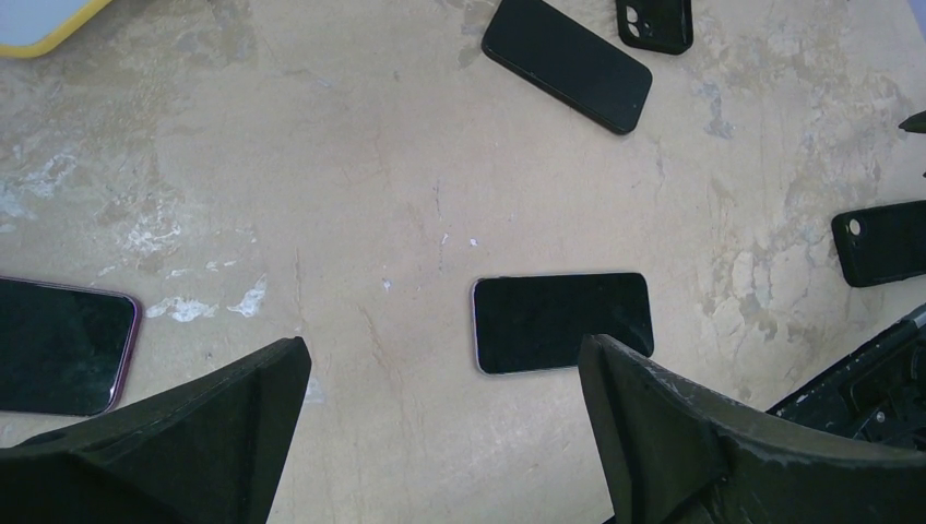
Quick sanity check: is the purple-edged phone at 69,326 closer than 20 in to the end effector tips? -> yes
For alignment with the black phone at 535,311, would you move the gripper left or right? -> For the black phone at 535,311, it's right.
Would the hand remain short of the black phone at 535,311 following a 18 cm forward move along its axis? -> no
